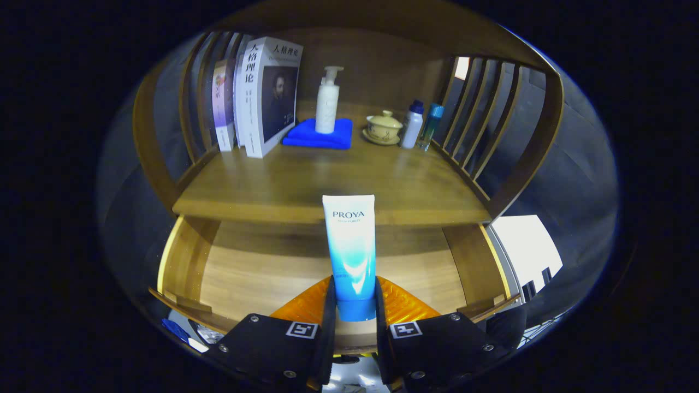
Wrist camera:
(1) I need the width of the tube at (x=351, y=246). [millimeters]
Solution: Probably around 31mm.
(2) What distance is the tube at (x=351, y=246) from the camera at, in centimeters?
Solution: Somewhere near 11.5cm.
